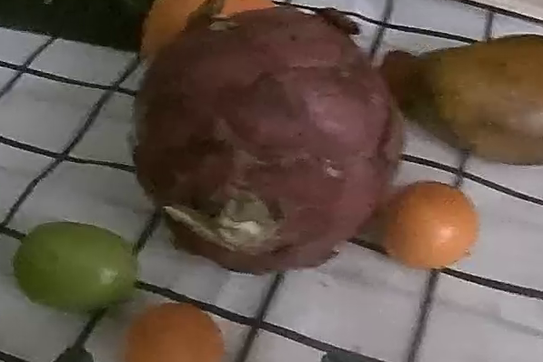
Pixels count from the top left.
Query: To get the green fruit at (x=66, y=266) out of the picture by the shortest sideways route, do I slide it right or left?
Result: left
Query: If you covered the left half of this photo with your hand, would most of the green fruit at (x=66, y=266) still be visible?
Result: no
